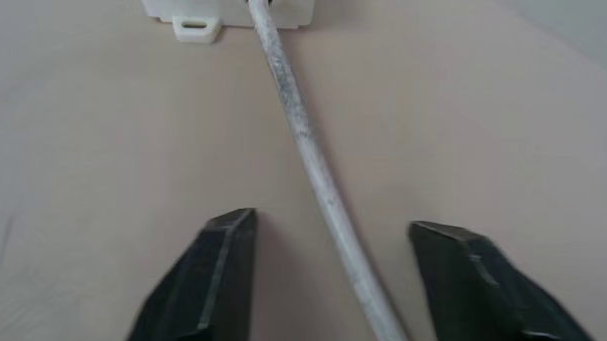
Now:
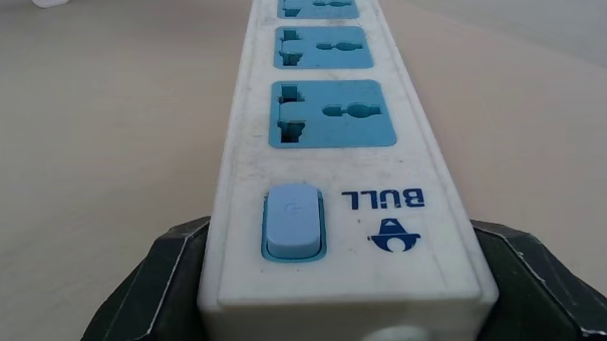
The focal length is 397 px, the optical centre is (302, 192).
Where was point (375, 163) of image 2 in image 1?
out of view
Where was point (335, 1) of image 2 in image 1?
out of view
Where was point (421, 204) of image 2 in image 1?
out of view
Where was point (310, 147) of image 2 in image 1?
out of view
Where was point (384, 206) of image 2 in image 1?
out of view
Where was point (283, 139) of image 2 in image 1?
out of view
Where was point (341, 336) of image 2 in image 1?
moved
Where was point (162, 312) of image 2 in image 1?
on the gripper
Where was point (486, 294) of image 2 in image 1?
moved
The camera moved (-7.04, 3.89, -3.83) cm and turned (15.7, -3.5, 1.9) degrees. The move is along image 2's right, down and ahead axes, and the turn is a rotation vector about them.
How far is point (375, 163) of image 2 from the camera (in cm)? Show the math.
Match in image 1: out of view, so can't triangulate
Estimated depth ≈ 9.2 cm
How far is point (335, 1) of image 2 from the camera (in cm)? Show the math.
Match in image 1: out of view, so can't triangulate
Estimated depth ≈ 17.0 cm
